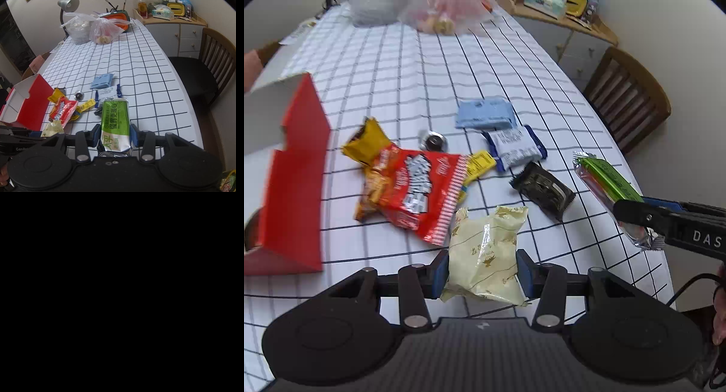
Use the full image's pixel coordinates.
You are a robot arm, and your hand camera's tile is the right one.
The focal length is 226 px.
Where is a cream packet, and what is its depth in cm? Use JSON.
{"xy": [488, 253], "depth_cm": 12.8}
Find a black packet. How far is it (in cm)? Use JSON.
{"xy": [541, 189], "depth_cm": 25.8}
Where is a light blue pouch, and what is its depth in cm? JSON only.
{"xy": [485, 113], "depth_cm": 30.9}
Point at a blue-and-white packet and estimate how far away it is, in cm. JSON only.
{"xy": [515, 147], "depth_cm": 28.9}
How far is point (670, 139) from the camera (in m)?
0.66
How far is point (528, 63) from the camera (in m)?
0.44
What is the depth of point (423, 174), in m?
0.22
